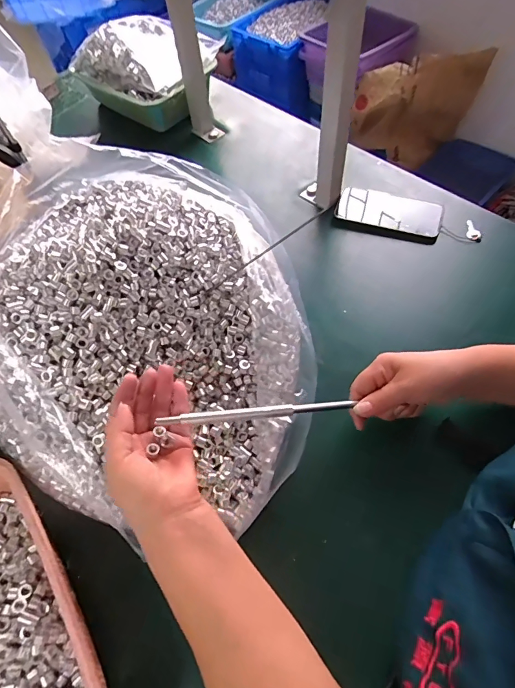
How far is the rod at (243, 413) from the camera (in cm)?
39.9
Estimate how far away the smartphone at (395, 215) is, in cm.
64.6
